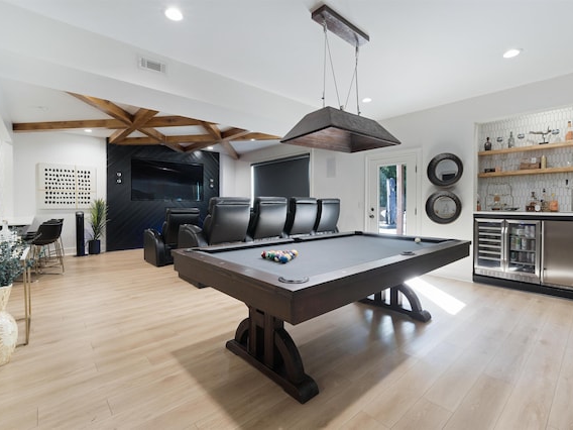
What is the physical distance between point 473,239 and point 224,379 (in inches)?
163

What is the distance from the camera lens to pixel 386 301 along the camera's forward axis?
134 inches

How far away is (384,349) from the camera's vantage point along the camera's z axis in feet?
7.59

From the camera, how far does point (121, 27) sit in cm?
277

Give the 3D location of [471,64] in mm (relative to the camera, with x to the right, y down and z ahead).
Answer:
(2194, -1783, 3378)

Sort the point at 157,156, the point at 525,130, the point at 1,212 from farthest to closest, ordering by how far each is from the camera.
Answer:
the point at 157,156 > the point at 1,212 > the point at 525,130

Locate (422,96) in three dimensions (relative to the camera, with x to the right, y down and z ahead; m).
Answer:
(2.07, -1.80, 4.36)

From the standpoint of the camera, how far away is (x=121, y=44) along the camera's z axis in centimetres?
307

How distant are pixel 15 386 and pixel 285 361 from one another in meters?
1.76

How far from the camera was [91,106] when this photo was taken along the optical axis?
4806 mm

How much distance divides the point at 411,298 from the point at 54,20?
4.29 metres

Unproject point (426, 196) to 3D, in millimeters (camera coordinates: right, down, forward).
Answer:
(2389, -316, 4890)

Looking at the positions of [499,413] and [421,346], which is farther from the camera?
[421,346]

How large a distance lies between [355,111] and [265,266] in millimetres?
4057

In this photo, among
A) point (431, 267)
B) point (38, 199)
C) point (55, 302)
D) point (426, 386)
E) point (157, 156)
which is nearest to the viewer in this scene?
point (426, 386)

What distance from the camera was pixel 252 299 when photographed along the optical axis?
1516 millimetres

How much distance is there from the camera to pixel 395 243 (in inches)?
119

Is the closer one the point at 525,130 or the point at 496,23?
the point at 496,23

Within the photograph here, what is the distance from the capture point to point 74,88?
320cm

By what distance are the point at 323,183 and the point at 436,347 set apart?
4.90m

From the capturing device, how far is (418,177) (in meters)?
4.99

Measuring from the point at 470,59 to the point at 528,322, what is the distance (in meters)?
2.90
